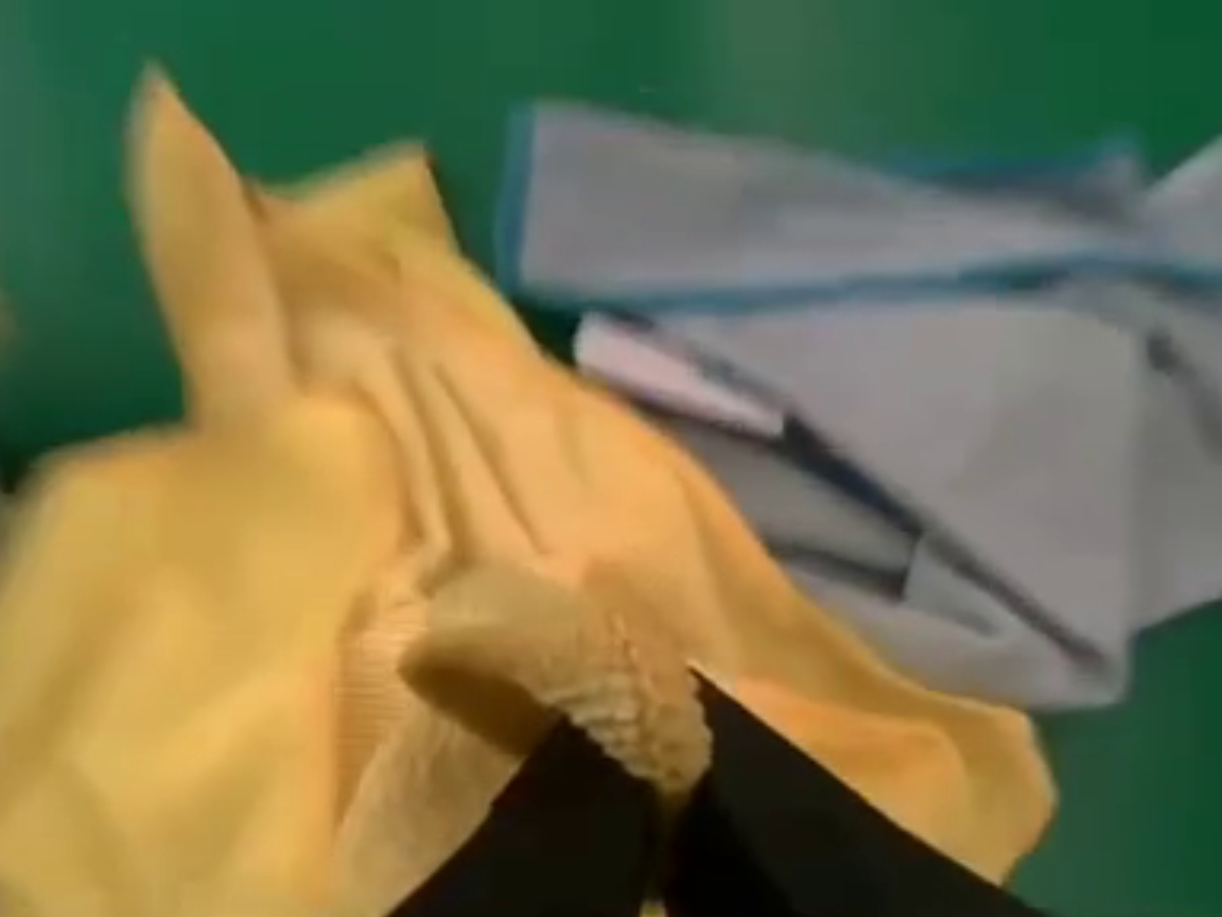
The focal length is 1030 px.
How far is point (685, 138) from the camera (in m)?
0.28
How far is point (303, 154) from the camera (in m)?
0.30
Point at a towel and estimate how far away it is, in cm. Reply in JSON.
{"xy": [1086, 367], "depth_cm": 23.1}
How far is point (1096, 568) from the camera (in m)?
0.22
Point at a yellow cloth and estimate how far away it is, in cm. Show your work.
Position in the image: (399, 561)
Edge pixels: (35, 478), (1029, 844)
Span in the image = √((1029 - 35)² + (844 - 478)²) = 1059 px
Physical span ≈ 22.8 cm
Depth = focal length · physical span / span in the image = 1030 · 22.8 / 1059 = 22.2 cm
